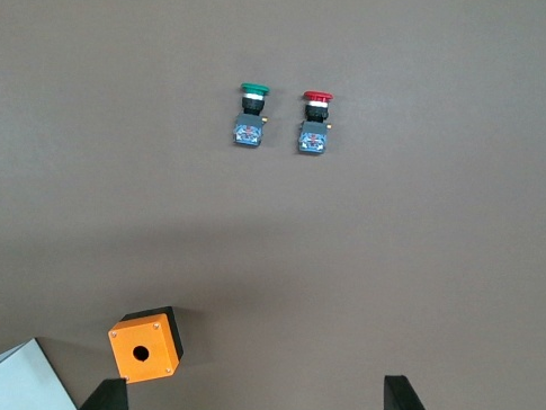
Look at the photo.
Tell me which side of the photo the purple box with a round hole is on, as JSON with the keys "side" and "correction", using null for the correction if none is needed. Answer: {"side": "left", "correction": "The box with a round hole is orange and black, not purple."}
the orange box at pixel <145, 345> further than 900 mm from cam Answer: No.
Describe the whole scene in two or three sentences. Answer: Two push-button switches, one with a green cap and one with a red cap, lie side by side on a plain grey surface. Nearer the bottom left is an orange and black box with a round hole in its face, beside part of a pale, angular object. Dark gripper fingers show at the bottom edge.
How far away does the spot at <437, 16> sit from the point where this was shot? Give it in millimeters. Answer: 576 mm.
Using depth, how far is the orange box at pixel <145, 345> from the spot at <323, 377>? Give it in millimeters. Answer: 265 mm.
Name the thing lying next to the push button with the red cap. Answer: The green-capped push button
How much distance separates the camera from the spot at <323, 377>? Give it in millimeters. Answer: 641 mm.
